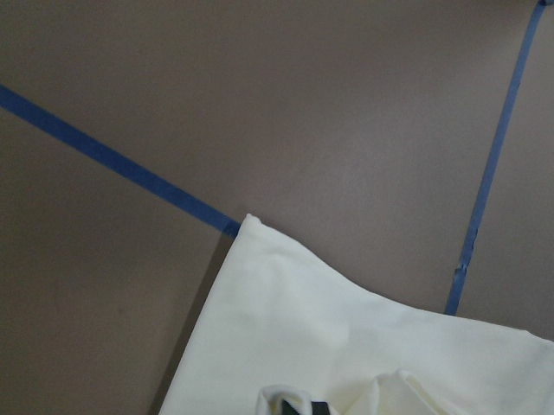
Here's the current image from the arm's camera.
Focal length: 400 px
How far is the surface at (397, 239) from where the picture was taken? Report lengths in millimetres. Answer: around 279 millimeters
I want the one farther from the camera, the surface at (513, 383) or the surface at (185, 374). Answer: the surface at (513, 383)
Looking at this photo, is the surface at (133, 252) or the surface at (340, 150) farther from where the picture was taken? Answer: the surface at (340, 150)
